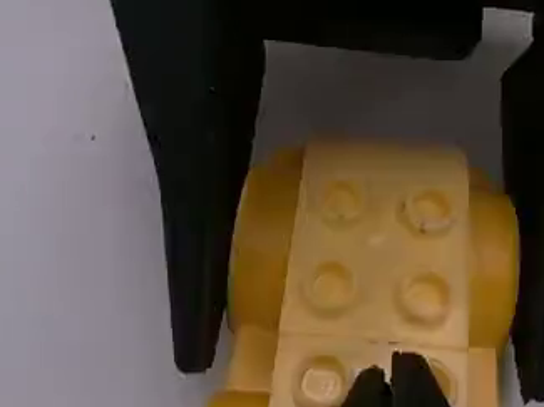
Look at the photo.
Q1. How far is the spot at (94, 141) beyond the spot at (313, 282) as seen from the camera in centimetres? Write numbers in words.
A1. six centimetres

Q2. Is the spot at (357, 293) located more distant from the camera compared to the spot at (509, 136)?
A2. no

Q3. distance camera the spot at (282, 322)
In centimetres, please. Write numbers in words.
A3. eleven centimetres

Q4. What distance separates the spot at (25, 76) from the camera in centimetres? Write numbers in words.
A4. eighteen centimetres

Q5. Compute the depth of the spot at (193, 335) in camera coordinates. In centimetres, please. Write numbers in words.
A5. twelve centimetres

